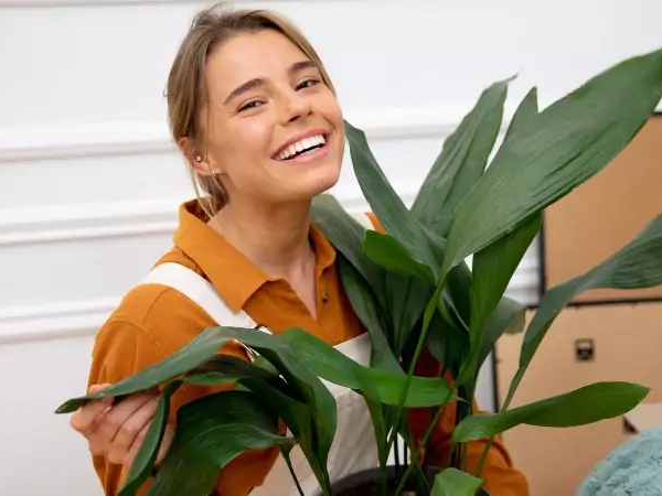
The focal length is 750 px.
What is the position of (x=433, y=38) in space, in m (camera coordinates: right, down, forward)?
(0.19, -0.38, 1.37)

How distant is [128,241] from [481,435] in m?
0.88

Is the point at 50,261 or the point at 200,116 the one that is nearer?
the point at 200,116

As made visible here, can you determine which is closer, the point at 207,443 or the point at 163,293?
the point at 207,443

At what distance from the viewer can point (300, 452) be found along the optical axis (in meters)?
0.84

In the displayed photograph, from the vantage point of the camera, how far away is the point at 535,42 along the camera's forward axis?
139 cm

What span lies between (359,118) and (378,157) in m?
0.08

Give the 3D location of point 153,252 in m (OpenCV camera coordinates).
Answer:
(-0.31, 0.01, 1.33)

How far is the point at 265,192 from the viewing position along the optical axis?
2.69ft

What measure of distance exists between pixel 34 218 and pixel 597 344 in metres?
0.99

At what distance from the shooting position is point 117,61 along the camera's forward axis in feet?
4.13

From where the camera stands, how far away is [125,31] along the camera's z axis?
49.4 inches

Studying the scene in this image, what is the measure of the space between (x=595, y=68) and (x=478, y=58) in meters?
0.23

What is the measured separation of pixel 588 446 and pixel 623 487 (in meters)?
0.51

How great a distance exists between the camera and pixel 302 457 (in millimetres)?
843

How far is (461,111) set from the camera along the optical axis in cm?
139

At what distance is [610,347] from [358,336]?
2.10ft

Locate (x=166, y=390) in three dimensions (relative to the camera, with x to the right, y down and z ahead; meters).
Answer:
(-0.11, 0.09, 0.49)

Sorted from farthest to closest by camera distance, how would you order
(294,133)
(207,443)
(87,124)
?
(87,124), (294,133), (207,443)

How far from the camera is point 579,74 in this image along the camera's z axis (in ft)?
4.65

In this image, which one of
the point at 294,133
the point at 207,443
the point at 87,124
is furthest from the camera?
the point at 87,124

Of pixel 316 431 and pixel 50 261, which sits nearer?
pixel 316 431

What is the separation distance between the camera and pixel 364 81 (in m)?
1.35
